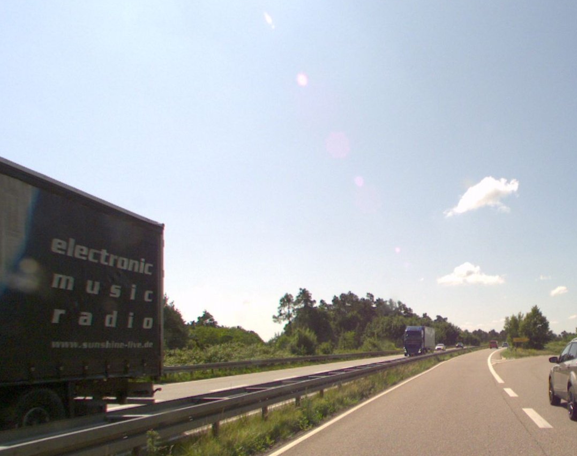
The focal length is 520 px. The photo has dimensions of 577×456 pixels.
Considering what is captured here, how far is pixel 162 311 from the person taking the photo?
11.4m

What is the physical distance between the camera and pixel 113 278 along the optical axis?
1018 centimetres

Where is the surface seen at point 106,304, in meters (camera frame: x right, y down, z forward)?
(-2.84, 1.33, 9.83)

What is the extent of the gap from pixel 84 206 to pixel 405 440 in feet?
20.4

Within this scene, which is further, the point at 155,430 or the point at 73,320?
the point at 73,320

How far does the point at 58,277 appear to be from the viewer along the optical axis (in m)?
8.97

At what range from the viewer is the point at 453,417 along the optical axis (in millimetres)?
9902

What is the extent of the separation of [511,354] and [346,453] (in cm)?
5030

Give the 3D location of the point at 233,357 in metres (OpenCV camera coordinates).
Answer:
(-3.18, 7.95, 33.92)

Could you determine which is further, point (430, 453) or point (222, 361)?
point (222, 361)

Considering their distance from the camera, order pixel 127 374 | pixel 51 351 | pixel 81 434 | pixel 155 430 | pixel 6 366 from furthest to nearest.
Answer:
pixel 127 374 → pixel 51 351 → pixel 6 366 → pixel 81 434 → pixel 155 430

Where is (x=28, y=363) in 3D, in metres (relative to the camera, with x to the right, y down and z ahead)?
(-3.37, 1.91, 8.24)

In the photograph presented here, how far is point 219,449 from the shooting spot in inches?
293

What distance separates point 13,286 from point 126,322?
2339mm

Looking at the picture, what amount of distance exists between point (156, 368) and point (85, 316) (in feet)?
6.94

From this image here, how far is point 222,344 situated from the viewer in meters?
33.6

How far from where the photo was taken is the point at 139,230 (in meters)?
11.1

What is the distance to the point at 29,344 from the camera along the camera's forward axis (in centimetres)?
834

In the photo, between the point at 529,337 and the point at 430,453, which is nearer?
the point at 430,453

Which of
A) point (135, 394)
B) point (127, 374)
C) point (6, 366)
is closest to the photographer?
point (6, 366)

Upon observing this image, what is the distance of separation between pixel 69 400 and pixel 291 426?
338 cm

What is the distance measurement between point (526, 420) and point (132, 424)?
22.9 ft

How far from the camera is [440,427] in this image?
350 inches
